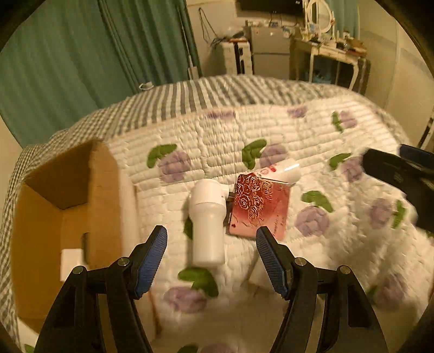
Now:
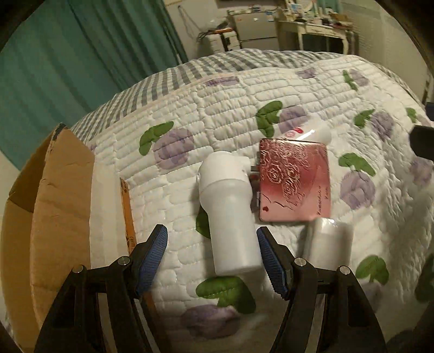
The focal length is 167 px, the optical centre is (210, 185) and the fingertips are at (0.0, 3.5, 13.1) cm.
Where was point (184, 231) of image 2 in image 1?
[175, 232]
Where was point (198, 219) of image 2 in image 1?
[186, 224]
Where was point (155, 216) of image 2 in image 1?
[154, 217]
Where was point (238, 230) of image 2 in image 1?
[212, 237]
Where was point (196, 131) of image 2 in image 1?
[193, 157]
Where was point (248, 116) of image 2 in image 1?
[236, 150]
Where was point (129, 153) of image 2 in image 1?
[138, 163]
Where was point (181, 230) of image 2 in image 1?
[173, 231]
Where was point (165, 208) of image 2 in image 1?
[163, 213]
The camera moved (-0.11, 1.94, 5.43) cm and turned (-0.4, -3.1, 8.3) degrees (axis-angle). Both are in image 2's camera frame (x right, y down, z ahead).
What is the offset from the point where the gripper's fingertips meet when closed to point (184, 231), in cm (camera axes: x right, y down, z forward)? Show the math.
In image 1: (175, 232)
Lens distortion: small
Corrected for the turn = (175, 232) rotated by (0.4, 3.1, -8.3) degrees = (191, 234)
Parallax in x = 191 - 184 = 7 px, too small to triangulate
Depth ≈ 13.7 cm
Right of the camera = (x - centre x) * depth / focal length = (184 - 210) * 13.7 / 167 = -2.1 cm
Down from the camera = (y - centre y) * depth / focal length = (231 - 185) * 13.7 / 167 = 3.8 cm
From the fingertips = (right, down, depth) - fingertips = (-2.1, 3.8, 13.7) - (0.0, 3.5, 13.1) = (-2.1, 0.3, 0.6) cm
Between the fingers? maybe
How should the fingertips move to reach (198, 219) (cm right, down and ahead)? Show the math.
In image 1: (186, 224)
Lens distortion: small
Corrected for the turn = (186, 224) rotated by (0.4, 3.1, -8.3) degrees = (201, 225)
Parallax in y = 225 - 219 = 6 px, too small to triangulate
Depth ≈ 14.1 cm
Right of the camera = (x - centre x) * depth / focal length = (198 - 210) * 14.1 / 167 = -1.0 cm
Down from the camera = (y - centre y) * depth / focal length = (219 - 185) * 14.1 / 167 = 2.9 cm
From the fingertips = (right, down, depth) - fingertips = (-1.0, 2.9, 14.1) - (0.0, 3.5, 13.1) = (-1.0, -0.6, 1.0) cm
Between the fingers? maybe
